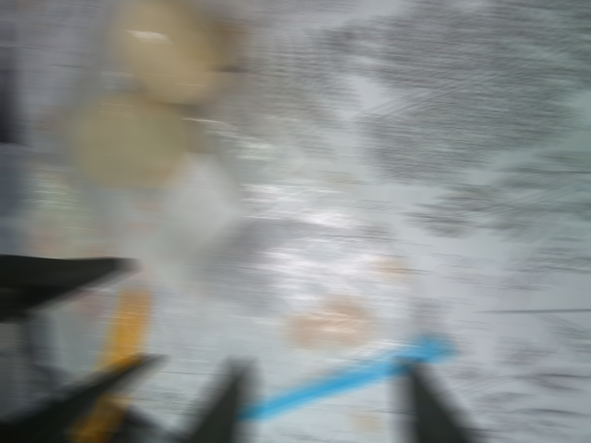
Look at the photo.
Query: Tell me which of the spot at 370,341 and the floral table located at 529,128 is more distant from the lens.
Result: Of the spot at 370,341 and the floral table located at 529,128, the more distant from the viewpoint is the spot at 370,341.
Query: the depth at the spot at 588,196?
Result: The spot at 588,196 lies at roughly 125 mm from the camera.
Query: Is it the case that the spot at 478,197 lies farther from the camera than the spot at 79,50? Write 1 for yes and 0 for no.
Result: 0
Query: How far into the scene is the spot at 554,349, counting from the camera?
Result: The spot at 554,349 lies at roughly 138 mm from the camera.
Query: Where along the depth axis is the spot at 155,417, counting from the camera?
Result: As far as I can tell, the spot at 155,417 is 394 mm from the camera.
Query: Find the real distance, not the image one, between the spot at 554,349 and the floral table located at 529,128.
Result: In the real scene, the spot at 554,349 and the floral table located at 529,128 are separated by 106 mm, point to point.
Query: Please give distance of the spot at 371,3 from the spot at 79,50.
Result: In the real scene, the spot at 371,3 and the spot at 79,50 are separated by 443 mm, point to point.
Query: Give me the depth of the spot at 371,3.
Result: Seen from the camera, the spot at 371,3 lies at a depth of 177 mm.
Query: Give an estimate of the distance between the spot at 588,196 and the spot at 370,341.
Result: Straight-line distance, the spot at 588,196 to the spot at 370,341: 145 mm.
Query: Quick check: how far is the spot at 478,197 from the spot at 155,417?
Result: The spot at 155,417 lies at a distance from the spot at 478,197 of about 441 mm.
